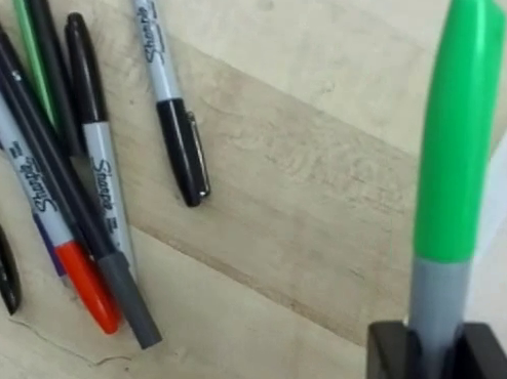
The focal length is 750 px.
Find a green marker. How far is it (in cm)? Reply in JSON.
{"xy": [469, 59], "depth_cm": 13.8}
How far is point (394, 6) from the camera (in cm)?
32.4
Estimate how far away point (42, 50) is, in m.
0.36
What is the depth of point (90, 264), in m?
0.38
